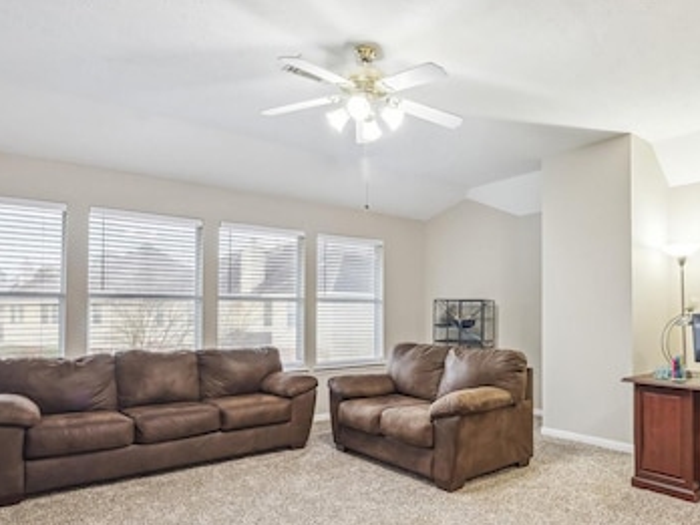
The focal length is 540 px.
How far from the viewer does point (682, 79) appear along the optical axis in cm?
341

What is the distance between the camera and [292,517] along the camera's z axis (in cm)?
326

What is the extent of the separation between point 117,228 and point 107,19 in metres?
2.54

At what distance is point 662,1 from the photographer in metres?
2.59

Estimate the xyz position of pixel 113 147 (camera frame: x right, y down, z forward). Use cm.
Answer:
(-191, -93, 512)

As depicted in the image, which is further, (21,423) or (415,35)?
(21,423)

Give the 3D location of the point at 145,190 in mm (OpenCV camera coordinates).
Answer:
(-1831, -643, 5588)

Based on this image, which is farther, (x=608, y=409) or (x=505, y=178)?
(x=505, y=178)

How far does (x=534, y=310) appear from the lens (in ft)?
19.7

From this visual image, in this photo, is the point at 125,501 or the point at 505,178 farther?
the point at 505,178

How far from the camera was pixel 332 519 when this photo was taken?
10.5 ft

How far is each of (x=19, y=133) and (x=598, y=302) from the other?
16.1 ft

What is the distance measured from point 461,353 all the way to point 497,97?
2065 millimetres

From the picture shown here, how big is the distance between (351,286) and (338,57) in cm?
362

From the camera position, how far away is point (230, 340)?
588 centimetres

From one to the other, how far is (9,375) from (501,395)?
3.68 metres

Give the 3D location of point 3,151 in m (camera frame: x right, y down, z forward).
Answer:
(-2.67, -0.84, 4.98)

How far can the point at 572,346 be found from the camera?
4.80 metres

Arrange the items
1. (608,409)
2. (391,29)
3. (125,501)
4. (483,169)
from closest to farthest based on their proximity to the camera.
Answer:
(391,29), (125,501), (608,409), (483,169)

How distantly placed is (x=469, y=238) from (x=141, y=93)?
12.9ft

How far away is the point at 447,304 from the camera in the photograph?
6820 mm

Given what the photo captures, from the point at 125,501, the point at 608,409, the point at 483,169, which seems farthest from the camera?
the point at 483,169

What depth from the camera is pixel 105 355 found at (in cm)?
491
